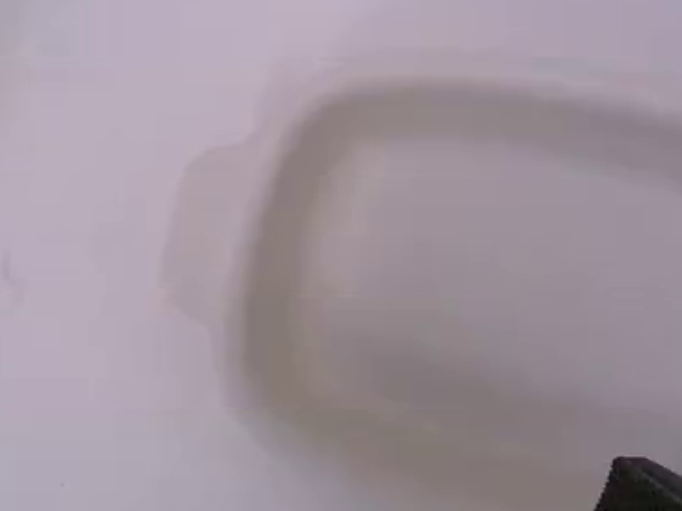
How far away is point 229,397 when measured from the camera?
275 mm

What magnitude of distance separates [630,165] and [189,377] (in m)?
0.182

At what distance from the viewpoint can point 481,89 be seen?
0.915 ft

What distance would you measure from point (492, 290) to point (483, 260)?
12 millimetres

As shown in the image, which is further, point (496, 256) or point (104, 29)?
point (104, 29)

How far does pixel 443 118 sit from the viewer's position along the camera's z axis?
279mm

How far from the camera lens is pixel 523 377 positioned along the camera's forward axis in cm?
26.7

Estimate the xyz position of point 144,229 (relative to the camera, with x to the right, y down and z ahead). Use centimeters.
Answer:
(-8.0, -1.1, 28.3)

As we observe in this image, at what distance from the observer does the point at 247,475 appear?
271 millimetres

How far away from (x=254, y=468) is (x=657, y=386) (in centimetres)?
14.8

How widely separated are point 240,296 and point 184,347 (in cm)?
3.0

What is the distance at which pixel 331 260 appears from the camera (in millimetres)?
276

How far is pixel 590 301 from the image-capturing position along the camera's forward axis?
10.55 inches

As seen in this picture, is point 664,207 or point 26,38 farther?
point 26,38

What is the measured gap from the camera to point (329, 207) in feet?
0.910

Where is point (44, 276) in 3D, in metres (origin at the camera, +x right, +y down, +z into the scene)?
(-0.123, 0.009, 0.284)
